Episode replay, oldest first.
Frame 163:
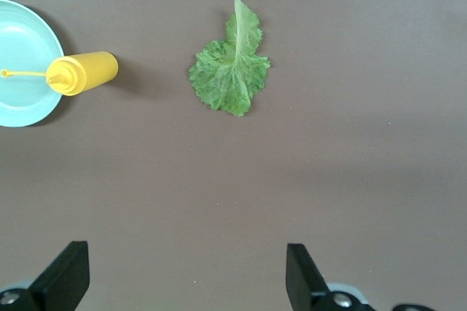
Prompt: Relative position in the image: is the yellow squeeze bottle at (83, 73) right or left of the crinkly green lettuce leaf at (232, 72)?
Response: left

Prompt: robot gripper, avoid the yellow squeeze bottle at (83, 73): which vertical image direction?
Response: down

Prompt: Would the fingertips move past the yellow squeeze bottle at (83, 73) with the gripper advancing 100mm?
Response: nope

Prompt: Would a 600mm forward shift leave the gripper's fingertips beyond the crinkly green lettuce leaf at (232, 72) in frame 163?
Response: yep

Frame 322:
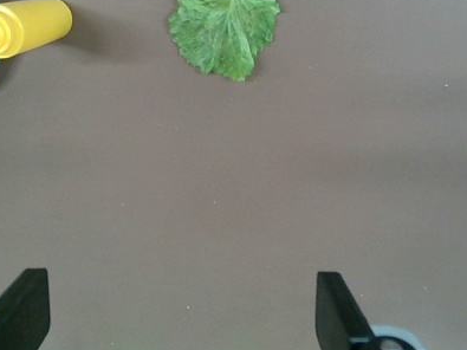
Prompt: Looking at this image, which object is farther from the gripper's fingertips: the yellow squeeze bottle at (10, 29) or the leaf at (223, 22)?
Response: the leaf

